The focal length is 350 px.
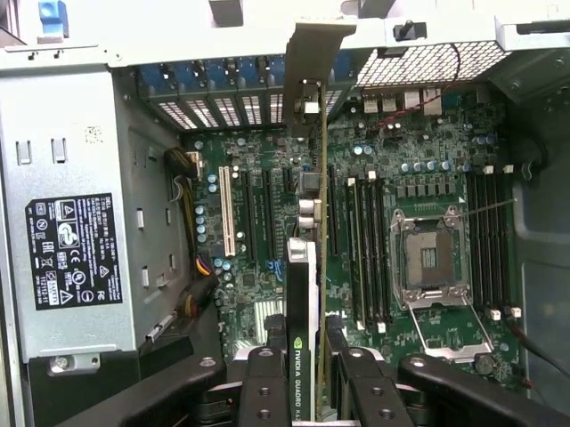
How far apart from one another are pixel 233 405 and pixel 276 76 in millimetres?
202

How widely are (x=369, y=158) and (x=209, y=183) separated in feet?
0.527

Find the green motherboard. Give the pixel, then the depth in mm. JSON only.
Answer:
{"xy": [445, 333], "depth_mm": 358}

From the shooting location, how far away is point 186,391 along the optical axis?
0.088 meters

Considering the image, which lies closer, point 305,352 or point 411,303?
point 305,352

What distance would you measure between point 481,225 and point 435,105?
0.432 feet

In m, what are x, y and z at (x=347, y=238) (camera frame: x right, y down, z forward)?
(0.064, 0.021, 0.351)

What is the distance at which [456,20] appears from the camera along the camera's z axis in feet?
0.659

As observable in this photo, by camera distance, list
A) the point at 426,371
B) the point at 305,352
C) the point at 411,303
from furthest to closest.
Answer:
the point at 411,303
the point at 305,352
the point at 426,371

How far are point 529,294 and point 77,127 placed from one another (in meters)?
0.413

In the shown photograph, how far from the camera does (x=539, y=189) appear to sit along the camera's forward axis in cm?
32.5

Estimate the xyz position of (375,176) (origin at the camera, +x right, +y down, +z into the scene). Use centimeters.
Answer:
(8.7, -3.9, 33.3)

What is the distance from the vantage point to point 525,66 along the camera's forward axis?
0.855ft

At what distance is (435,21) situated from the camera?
201 mm

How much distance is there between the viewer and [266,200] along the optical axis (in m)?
0.341

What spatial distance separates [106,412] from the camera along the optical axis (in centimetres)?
7.7

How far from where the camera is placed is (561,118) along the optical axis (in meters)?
0.289

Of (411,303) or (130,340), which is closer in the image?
(130,340)
